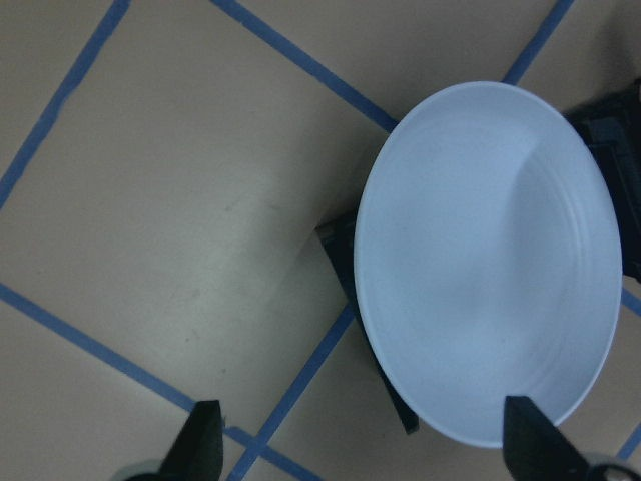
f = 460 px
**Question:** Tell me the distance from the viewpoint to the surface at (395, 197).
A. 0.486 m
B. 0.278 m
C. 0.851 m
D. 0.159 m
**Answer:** B. 0.278 m

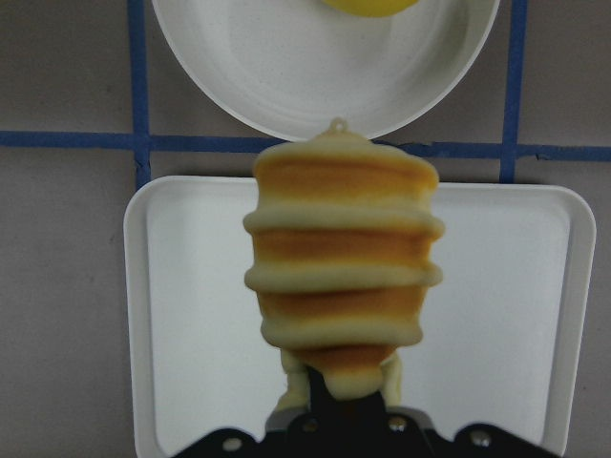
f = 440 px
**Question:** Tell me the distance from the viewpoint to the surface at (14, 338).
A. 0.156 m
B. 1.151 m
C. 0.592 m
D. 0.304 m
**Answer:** D. 0.304 m

